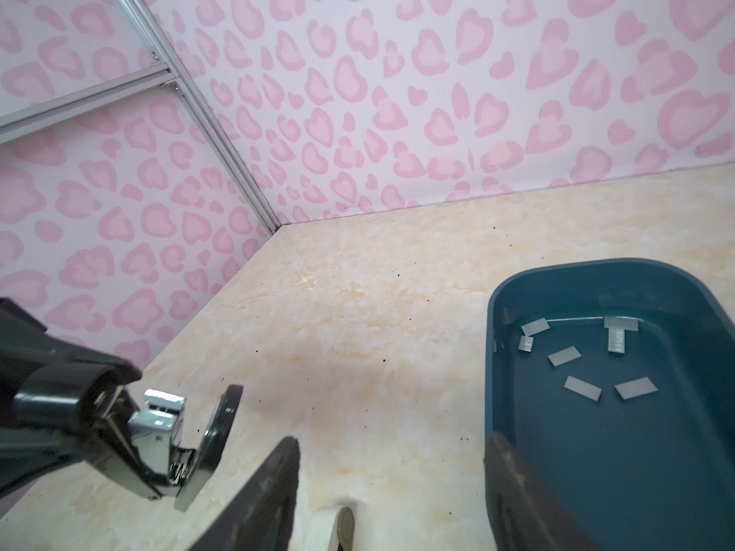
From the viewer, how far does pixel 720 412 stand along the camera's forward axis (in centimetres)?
19.9

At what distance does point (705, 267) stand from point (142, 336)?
92.9 centimetres

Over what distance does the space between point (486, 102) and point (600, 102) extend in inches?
6.45

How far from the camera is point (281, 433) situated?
374mm

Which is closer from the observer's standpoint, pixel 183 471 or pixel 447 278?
pixel 183 471

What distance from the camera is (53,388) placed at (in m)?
0.131

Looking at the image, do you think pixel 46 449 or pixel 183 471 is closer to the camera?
pixel 46 449

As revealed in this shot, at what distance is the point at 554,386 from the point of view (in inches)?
10.76

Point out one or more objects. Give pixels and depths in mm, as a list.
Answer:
- teal tray [620, 476]: 212 mm
- black stapler [161, 430]: 140 mm
- staples [563, 356]: 285 mm

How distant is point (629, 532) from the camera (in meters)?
0.192

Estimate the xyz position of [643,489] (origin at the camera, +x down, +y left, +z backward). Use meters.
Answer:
(0.141, -0.195, -0.202)

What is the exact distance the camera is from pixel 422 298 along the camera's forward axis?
0.438m

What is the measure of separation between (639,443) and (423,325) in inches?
9.15

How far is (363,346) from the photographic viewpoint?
419mm

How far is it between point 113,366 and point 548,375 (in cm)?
32.2

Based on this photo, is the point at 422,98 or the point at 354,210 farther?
the point at 354,210

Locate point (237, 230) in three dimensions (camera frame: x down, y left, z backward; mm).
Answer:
(-115, 349, -870)

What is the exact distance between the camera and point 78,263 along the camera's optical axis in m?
0.617
